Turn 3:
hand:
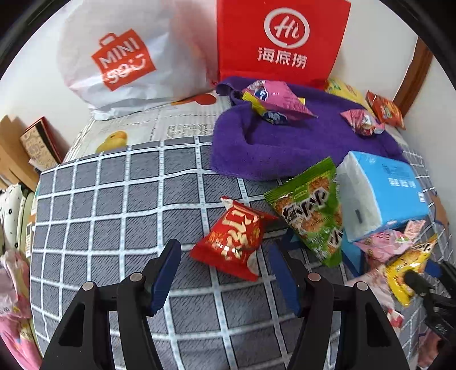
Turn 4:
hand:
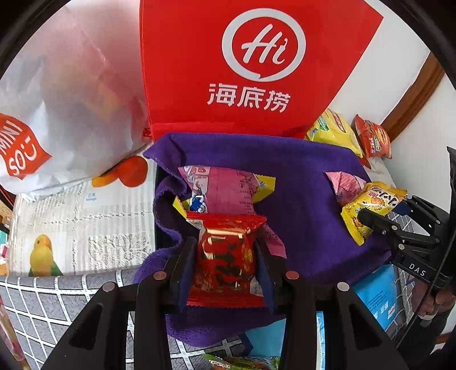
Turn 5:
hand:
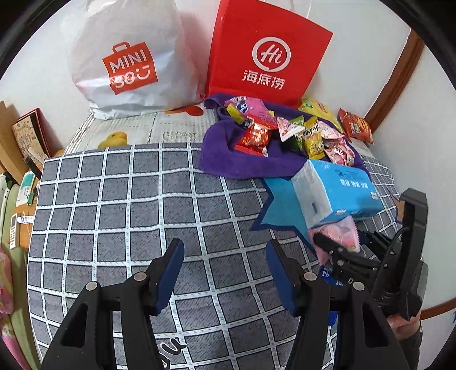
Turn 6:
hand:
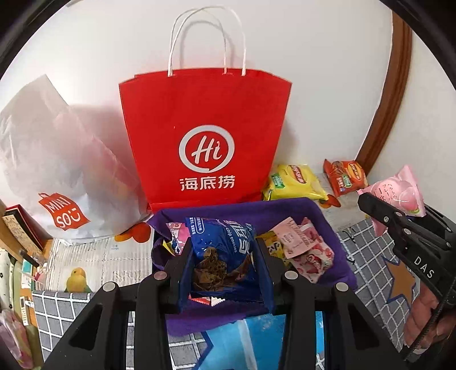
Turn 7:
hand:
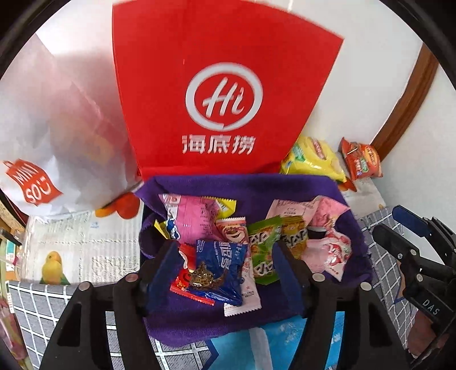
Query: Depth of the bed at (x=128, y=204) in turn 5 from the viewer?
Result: 19.0 centimetres
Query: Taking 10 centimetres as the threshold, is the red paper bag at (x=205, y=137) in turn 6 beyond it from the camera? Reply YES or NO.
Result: YES
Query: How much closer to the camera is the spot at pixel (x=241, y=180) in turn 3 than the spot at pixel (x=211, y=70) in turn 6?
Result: 5.7 centimetres
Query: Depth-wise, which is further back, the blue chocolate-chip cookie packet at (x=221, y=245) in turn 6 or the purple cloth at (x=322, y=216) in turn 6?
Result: the purple cloth
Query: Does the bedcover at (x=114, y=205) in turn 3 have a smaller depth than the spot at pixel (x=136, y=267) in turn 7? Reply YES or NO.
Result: YES
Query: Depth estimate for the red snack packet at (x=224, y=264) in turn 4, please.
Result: 9.5 centimetres
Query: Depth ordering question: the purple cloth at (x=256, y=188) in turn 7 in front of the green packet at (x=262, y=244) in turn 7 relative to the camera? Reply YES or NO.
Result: NO
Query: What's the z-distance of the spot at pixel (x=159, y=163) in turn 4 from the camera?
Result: 17.0 centimetres
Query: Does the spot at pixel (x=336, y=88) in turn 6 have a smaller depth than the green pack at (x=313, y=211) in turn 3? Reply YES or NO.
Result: NO
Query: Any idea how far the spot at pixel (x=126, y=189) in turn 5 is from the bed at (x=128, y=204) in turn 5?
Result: 2.3 centimetres
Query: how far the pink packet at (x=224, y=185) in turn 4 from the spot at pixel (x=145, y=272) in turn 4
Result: 9.2 centimetres
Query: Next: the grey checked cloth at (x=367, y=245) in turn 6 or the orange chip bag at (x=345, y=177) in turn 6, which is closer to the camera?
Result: the grey checked cloth
